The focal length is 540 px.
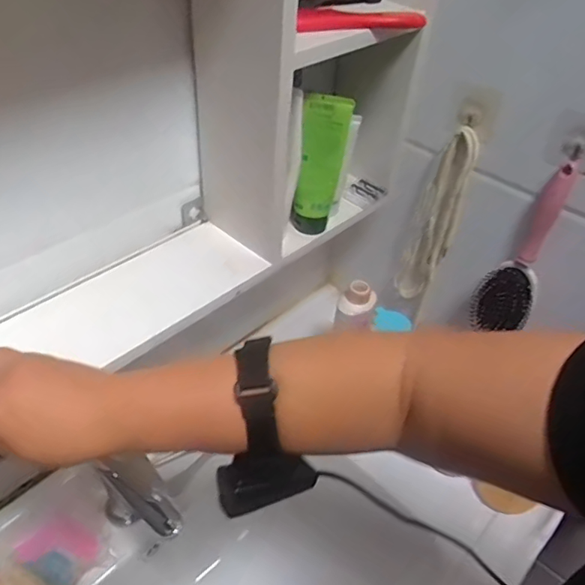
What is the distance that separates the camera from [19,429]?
0.35m

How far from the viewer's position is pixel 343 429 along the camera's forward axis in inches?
13.98

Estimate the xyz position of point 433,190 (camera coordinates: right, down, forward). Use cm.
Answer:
(18.5, -13.4, 71.1)

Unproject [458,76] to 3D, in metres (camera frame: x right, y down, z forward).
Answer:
(0.202, -0.264, 0.657)

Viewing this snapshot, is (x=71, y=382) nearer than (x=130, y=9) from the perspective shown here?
Yes

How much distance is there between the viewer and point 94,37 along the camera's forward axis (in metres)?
0.49

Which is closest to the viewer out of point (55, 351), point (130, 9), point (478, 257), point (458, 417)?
point (458, 417)

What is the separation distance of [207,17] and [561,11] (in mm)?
308

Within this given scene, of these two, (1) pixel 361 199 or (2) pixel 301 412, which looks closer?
(2) pixel 301 412

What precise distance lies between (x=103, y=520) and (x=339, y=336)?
444mm

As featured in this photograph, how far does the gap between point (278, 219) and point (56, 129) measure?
250 mm

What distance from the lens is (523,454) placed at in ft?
1.01

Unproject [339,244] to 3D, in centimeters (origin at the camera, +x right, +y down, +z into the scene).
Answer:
(6.9, -7.1, 79.3)

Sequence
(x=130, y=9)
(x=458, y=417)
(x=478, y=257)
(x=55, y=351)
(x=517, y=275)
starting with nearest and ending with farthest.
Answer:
(x=458, y=417) → (x=130, y=9) → (x=55, y=351) → (x=517, y=275) → (x=478, y=257)

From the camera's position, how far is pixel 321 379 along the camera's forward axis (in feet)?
1.17

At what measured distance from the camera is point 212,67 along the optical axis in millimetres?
484

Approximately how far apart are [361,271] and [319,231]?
0.773ft

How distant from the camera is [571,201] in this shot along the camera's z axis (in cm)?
58.3

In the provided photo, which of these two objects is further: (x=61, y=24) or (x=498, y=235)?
(x=498, y=235)

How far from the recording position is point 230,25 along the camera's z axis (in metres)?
0.44

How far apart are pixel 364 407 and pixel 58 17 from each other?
0.44 meters

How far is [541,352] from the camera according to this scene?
12.42 inches

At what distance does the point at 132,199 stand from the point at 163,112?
10.9cm
